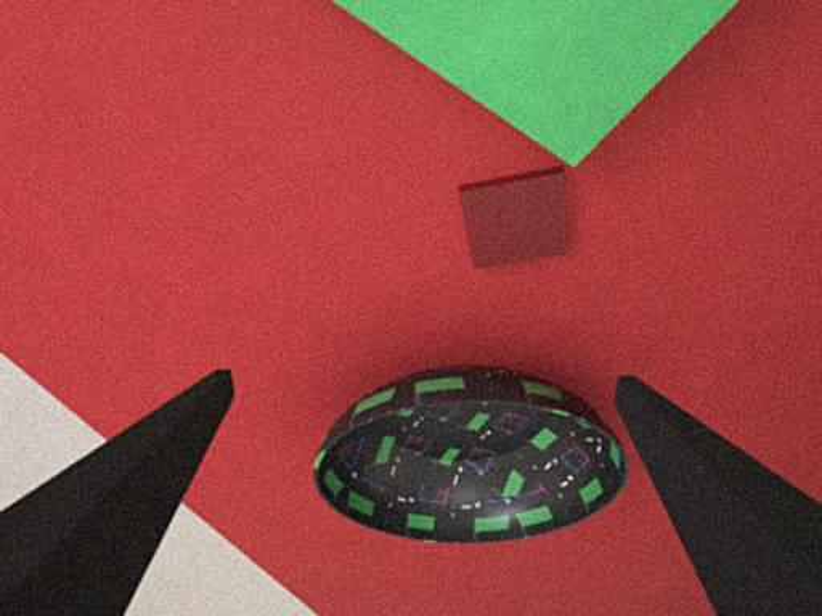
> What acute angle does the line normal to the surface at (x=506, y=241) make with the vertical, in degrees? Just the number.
0
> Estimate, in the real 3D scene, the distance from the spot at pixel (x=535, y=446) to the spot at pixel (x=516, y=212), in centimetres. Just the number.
26.6
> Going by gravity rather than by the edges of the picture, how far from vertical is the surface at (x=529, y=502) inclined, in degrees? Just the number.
31
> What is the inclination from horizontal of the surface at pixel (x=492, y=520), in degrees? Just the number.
70
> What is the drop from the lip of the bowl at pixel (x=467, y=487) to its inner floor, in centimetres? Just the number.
6.2
